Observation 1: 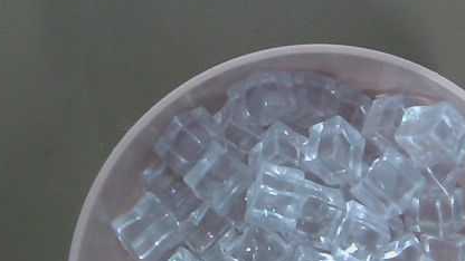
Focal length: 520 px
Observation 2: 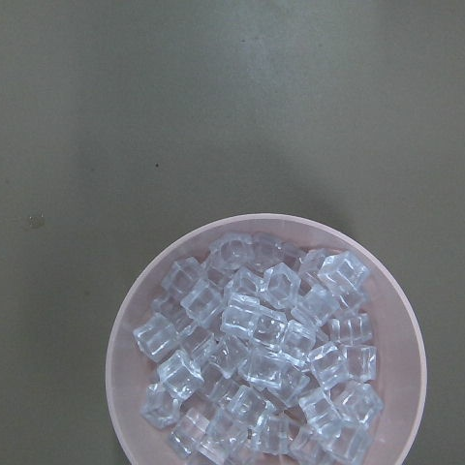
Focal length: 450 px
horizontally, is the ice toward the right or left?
left
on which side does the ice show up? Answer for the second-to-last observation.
left
